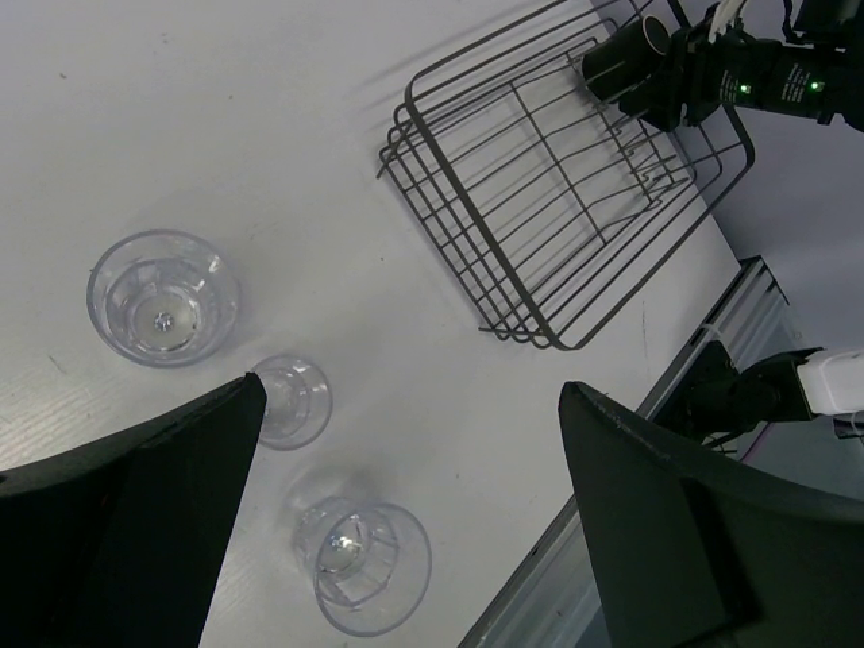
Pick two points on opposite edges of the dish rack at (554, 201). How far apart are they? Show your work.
Real span ≈ 34.0 cm
Opposite edges: (489, 34), (646, 281)
Apparent span = √((646 − 489)² + (281 − 34)²) = 293 px
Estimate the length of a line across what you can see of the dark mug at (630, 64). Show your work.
Real span ≈ 6.4 cm
Opposite edges: (611, 35), (642, 81)
Apparent span = √((642 − 611)² + (81 − 35)²) = 55 px
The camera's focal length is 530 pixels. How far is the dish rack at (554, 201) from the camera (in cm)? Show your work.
Distance from the camera = focal length × real span / apparent span = 530 × 34.0 / 293 = 61.5 cm
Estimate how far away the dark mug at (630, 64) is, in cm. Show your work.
Distance from the camera = focal length × real span / apparent span = 530 × 6.4 / 55 = 61.7 cm
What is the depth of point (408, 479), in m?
0.462
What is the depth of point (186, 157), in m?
0.411
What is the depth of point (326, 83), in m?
0.480
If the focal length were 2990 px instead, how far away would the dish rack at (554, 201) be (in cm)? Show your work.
Distance from the camera = focal length × real span / apparent span = 2990 × 34.0 / 293 = 347.0 cm
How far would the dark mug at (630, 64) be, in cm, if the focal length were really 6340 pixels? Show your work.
Distance from the camera = focal length × real span / apparent span = 6340 × 6.4 / 55 = 737.7 cm
